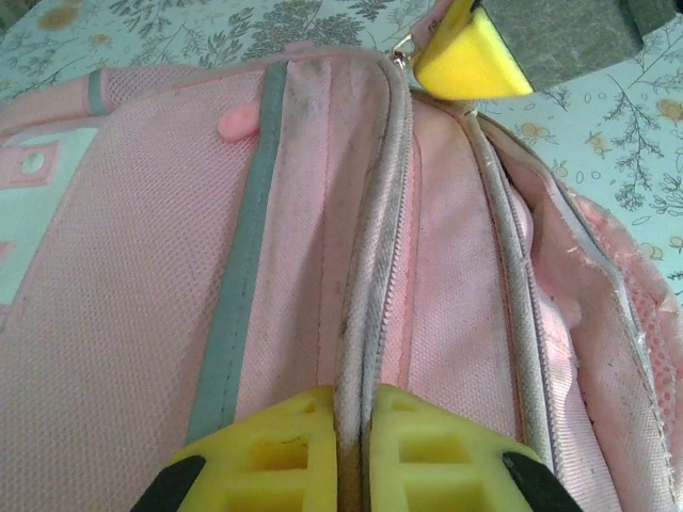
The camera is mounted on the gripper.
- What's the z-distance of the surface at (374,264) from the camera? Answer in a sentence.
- The depth of the surface at (374,264) is 8.8 centimeters.
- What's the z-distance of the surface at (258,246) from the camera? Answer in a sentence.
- The depth of the surface at (258,246) is 12.2 centimeters.
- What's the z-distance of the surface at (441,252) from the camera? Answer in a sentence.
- The depth of the surface at (441,252) is 12.6 centimeters.
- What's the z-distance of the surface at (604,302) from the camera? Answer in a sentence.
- The depth of the surface at (604,302) is 13.4 centimeters.
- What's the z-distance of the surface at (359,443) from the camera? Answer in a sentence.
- The depth of the surface at (359,443) is 7.4 centimeters.
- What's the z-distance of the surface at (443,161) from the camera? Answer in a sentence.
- The depth of the surface at (443,161) is 14.5 centimeters.
